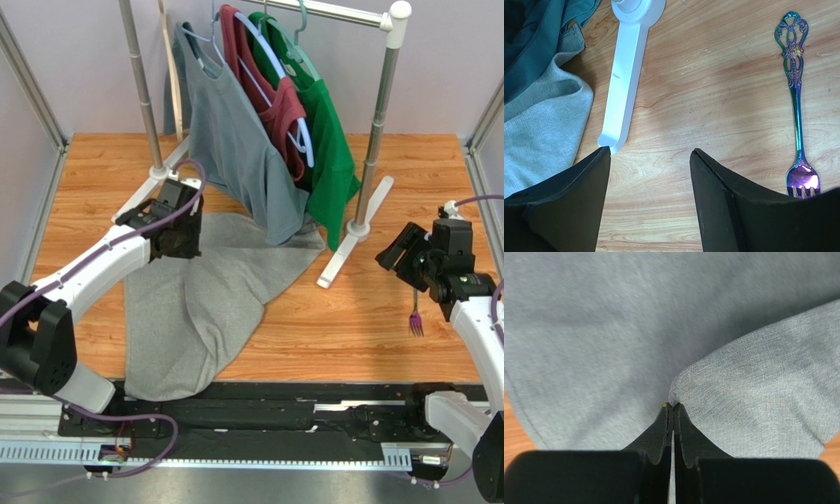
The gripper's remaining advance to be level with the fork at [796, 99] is 68 mm.
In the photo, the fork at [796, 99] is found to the right of the gripper.
